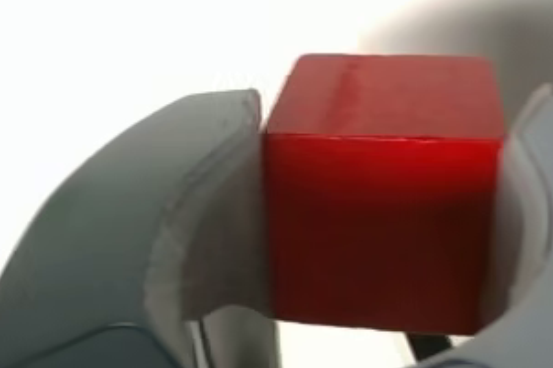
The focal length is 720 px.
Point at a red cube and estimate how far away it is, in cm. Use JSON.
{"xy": [381, 145], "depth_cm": 11.0}
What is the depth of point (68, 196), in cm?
9.4
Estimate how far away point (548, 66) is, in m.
0.245
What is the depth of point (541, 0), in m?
0.236
